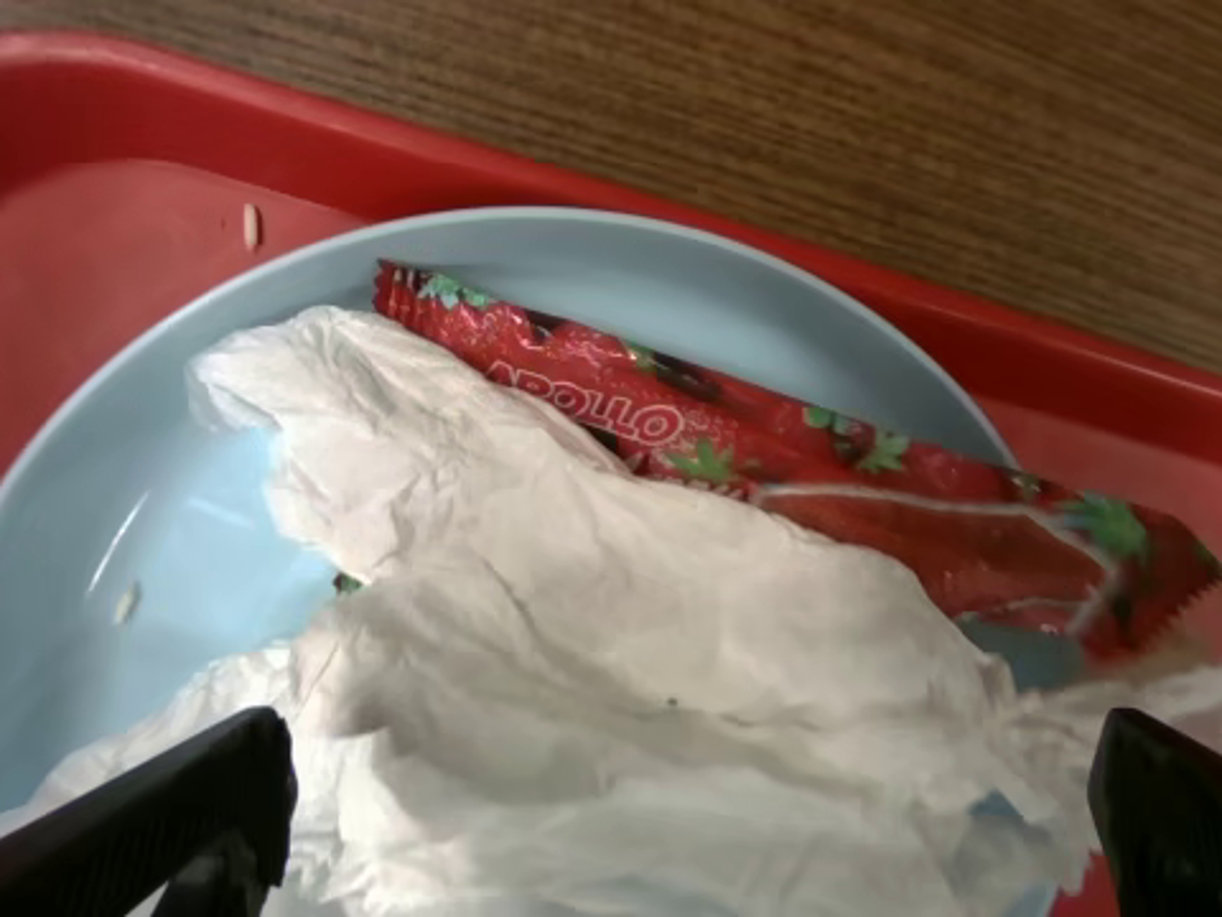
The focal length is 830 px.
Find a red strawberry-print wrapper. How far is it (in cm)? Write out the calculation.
Pixel: (1034, 556)
Edges: (486, 376), (1182, 606)
Size in the image = sqrt((1182 - 486)^2 + (606 - 376)^2) = 733 px
True size: about 12.4 cm
Depth = focal length * true size / size in the image = 830 * 12.4 / 733 = 14.0 cm
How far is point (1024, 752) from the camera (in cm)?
13.4
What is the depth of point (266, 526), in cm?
13.9
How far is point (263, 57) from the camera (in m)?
0.133
